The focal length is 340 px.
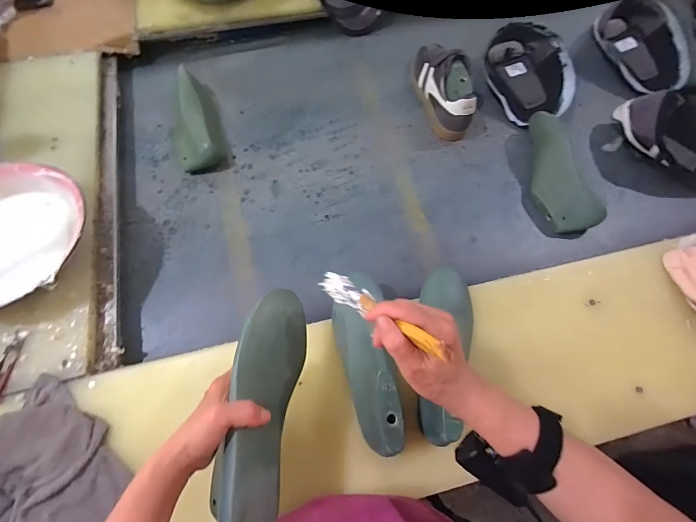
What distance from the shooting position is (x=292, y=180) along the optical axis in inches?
27.54

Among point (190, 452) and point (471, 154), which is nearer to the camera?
point (190, 452)

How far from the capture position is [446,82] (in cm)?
67.0

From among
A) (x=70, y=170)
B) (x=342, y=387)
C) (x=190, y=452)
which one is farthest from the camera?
(x=70, y=170)

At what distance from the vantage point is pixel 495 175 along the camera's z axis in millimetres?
704

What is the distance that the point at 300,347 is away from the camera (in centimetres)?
40.7

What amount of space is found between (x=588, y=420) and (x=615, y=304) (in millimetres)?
191

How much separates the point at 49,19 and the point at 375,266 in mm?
888

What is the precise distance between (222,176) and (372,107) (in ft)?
1.17

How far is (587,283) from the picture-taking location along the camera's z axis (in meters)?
0.57

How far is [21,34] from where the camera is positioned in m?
0.72

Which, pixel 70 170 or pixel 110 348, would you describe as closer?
pixel 110 348

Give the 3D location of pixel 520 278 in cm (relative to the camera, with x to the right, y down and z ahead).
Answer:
(29.4, 3.0, 58.1)

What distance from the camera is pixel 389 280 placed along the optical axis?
62.6 centimetres

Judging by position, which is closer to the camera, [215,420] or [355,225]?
[215,420]

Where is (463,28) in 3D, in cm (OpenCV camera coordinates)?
(25.6, -51.5, 75.5)

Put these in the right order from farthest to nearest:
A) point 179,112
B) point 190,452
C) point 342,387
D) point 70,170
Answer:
point 179,112 → point 70,170 → point 342,387 → point 190,452

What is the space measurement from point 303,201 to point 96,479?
1.736ft

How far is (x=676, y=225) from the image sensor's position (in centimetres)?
60.3

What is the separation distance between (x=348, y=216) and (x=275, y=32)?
1.721 feet

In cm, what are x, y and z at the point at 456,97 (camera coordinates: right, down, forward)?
(20.9, -31.7, 65.9)

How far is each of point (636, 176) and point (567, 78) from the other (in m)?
0.24

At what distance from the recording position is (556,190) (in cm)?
64.3
